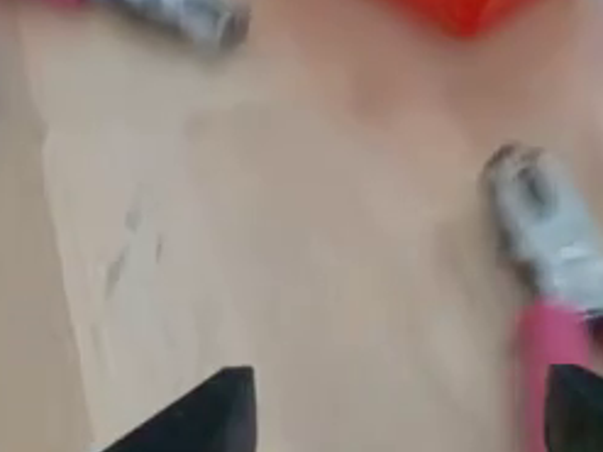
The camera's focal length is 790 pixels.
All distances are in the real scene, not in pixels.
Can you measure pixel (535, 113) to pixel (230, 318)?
About 13.6 centimetres
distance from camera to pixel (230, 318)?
About 22.5 centimetres
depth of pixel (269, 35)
About 30.0 centimetres
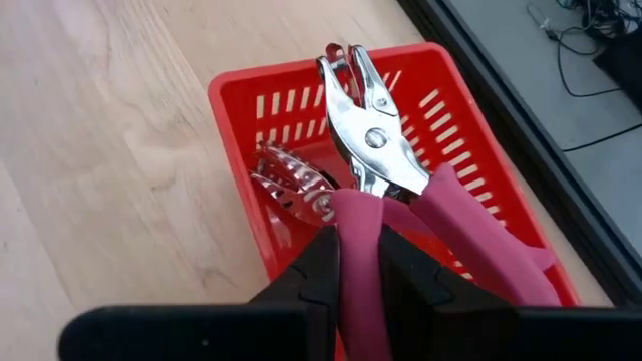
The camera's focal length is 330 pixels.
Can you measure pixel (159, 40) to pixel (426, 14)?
About 17.1 centimetres
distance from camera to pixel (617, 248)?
About 20.2 centimetres
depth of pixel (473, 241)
About 9.3 centimetres
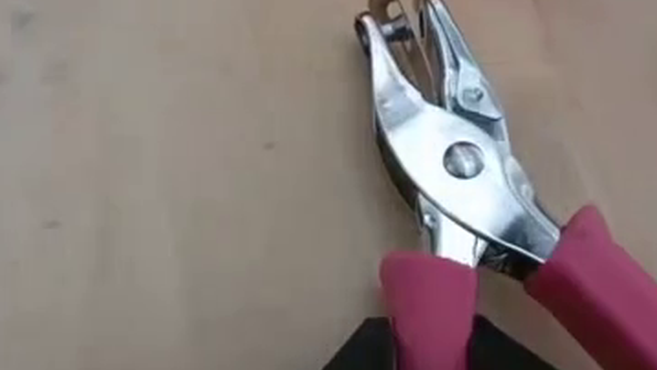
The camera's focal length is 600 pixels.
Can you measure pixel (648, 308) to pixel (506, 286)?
About 2.8 centimetres
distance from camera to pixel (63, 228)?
About 11.1 centimetres
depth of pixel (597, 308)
About 10.1 centimetres
